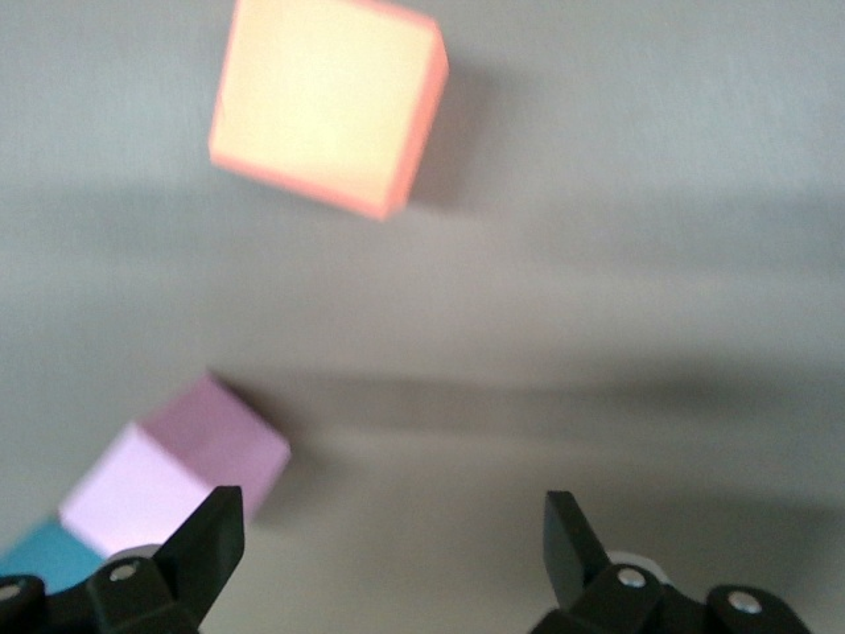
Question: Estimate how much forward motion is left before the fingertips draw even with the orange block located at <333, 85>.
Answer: 0.010 m

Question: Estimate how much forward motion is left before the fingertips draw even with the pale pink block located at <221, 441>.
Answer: 0.067 m

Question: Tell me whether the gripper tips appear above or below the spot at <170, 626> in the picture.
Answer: above

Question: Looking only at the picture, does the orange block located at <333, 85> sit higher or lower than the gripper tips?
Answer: higher

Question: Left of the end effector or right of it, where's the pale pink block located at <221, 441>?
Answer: left

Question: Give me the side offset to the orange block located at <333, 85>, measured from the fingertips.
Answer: 0.019 m left

